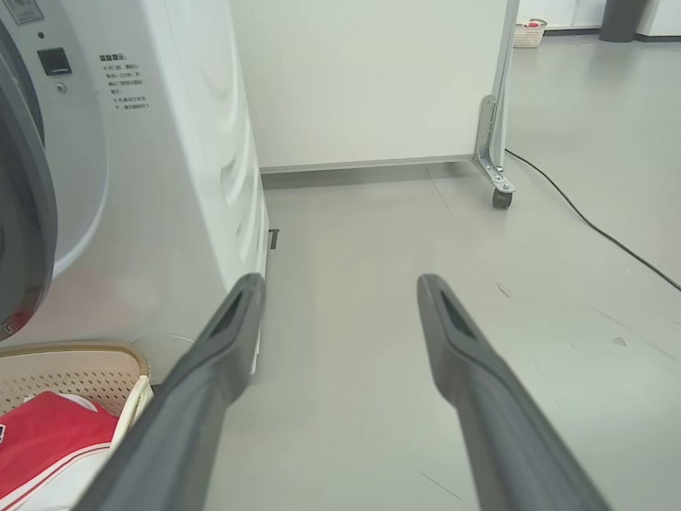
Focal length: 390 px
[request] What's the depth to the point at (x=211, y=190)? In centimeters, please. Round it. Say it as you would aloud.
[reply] forty-five centimetres
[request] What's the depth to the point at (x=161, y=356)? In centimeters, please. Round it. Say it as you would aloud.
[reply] fifty-two centimetres
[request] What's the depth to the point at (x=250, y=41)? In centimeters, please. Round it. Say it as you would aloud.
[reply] eighty-seven centimetres
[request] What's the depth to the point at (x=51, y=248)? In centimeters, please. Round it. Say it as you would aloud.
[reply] thirty centimetres
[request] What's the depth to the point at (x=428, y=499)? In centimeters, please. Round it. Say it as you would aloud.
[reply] forty-six centimetres
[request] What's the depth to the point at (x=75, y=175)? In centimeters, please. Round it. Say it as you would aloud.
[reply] thirty-nine centimetres
